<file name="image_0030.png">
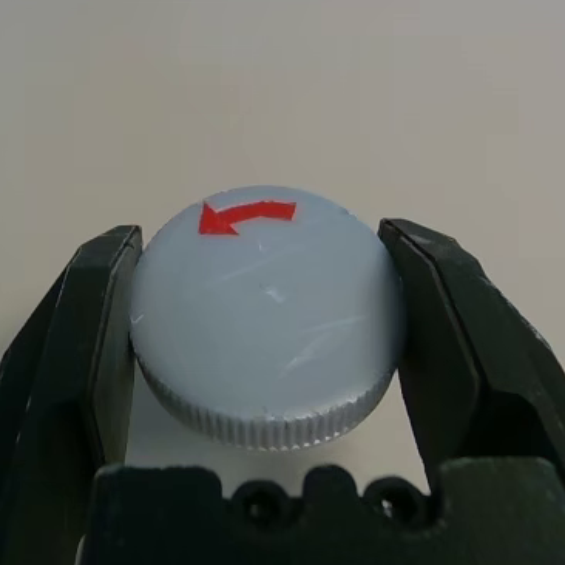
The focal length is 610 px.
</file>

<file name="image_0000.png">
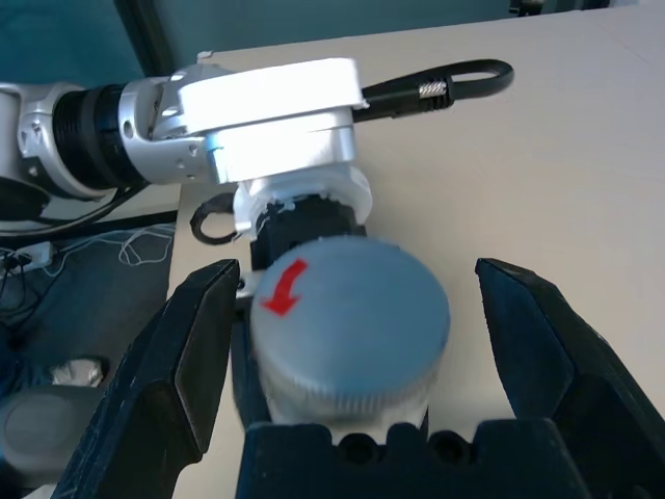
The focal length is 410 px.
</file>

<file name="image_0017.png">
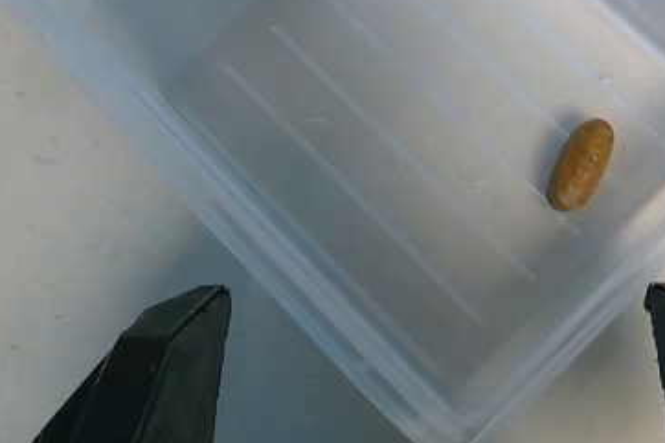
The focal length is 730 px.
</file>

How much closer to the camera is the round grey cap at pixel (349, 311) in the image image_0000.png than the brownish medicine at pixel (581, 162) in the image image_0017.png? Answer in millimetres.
37 millimetres

